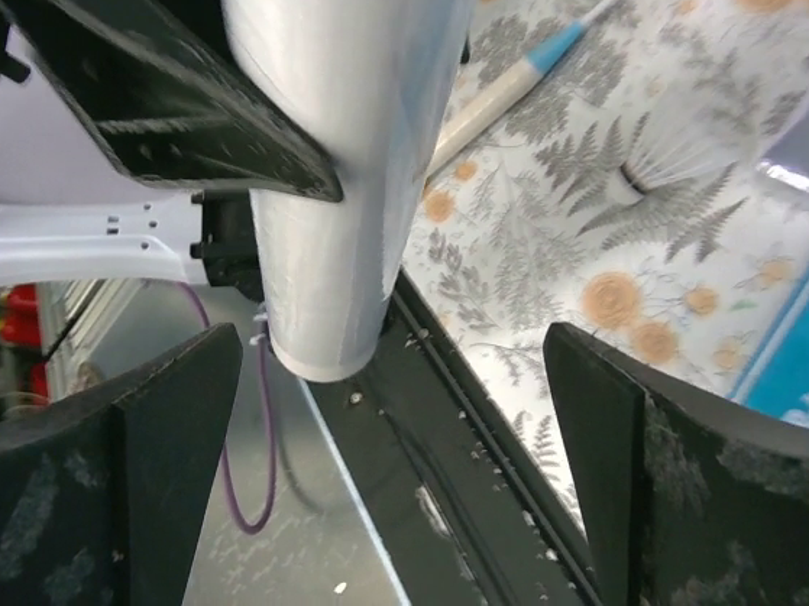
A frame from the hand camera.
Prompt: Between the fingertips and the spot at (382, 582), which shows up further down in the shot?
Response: the spot at (382, 582)

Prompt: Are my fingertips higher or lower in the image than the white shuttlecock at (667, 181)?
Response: lower

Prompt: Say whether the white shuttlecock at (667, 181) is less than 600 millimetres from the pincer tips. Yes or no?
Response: yes

